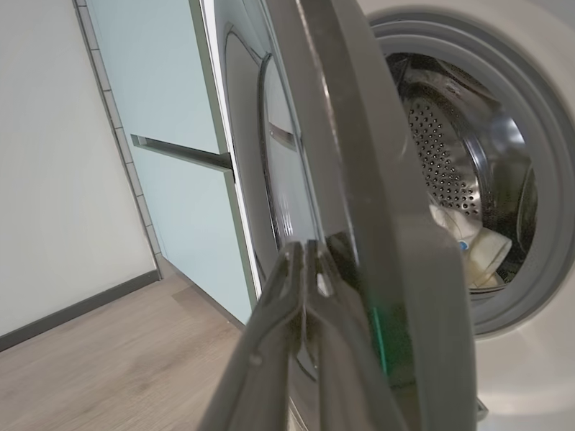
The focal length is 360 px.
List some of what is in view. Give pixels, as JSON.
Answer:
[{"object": "door", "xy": [345, 128]}, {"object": "washing machine", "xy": [568, 379]}, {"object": "clothes", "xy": [481, 250]}]

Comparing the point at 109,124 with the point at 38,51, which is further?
the point at 109,124

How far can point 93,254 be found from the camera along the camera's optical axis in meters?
1.286

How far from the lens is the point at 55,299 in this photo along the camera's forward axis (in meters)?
1.247

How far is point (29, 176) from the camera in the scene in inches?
44.35

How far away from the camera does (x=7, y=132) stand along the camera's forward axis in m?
1.065

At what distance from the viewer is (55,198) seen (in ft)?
3.884

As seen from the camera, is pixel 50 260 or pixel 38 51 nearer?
pixel 38 51

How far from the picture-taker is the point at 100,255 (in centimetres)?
130.2

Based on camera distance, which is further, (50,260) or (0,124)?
(50,260)

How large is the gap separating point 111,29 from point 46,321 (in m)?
0.974

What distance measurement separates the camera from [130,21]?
833 mm

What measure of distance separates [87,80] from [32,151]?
28.6 cm

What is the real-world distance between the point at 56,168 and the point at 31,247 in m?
0.274

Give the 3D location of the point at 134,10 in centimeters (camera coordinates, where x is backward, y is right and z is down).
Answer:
(-79.4, -35.1, -46.9)

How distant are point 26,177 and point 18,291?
0.376m

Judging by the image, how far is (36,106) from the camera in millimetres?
1100

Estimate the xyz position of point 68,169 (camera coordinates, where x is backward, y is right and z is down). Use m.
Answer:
(-1.191, -0.733, -0.154)
